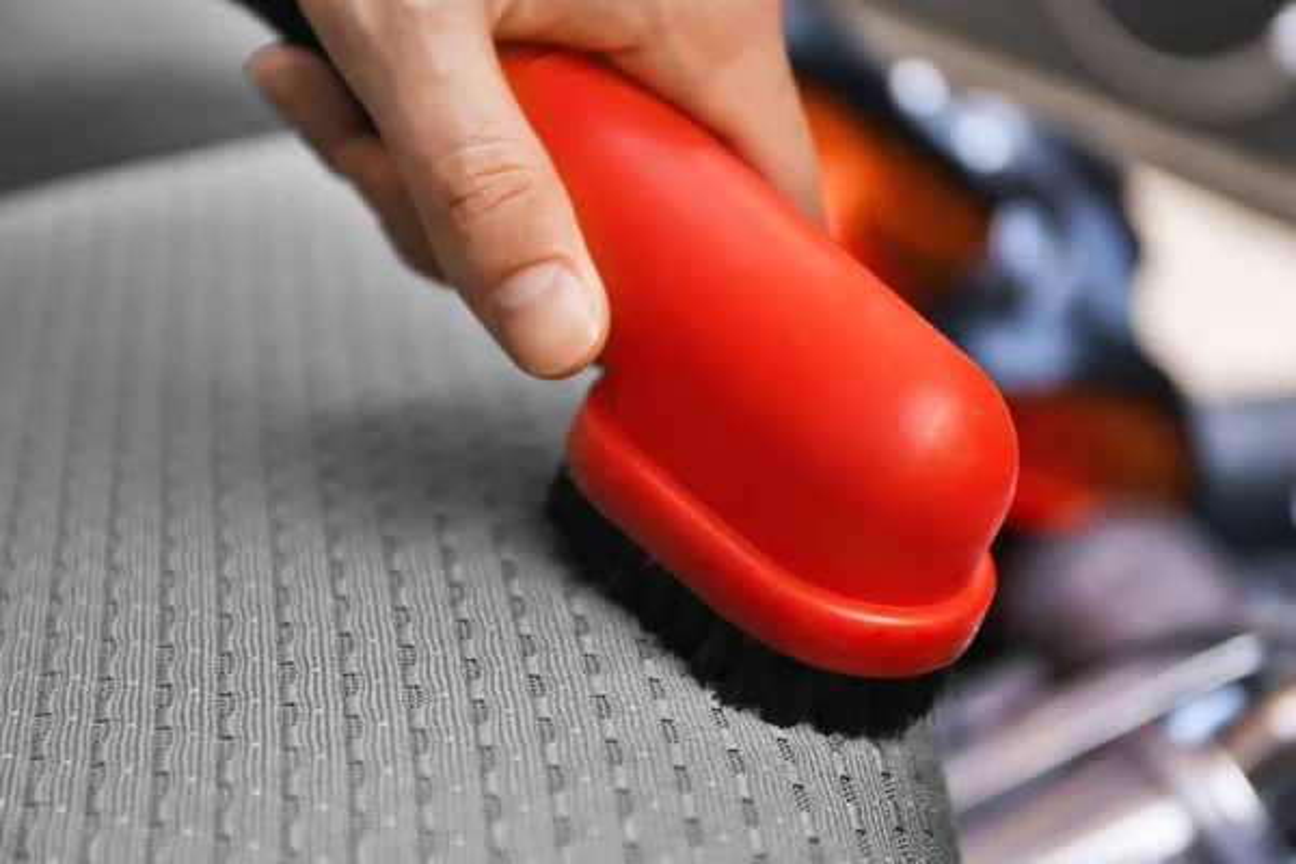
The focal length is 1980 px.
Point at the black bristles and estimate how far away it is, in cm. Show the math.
Location: (729, 644)
Endpoints: (547, 510), (897, 735)
Size in the image = √((897 − 547)² + (735 − 510)²) = 416 px
Actual size ≈ 7.1 cm
Depth = focal length × actual size / size in the image = 1980 × 7.1 / 416 = 33.8 cm
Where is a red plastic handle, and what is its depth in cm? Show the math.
Location: (767, 398)
Endpoints: (534, 52), (945, 662)
Size in the image = √((945 − 534)² + (662 − 52)²) = 736 px
Actual size ≈ 12.4 cm
Depth = focal length × actual size / size in the image = 1980 × 12.4 / 736 = 33.4 cm
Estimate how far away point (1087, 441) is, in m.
0.480
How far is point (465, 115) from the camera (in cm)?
34.8
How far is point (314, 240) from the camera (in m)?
0.474
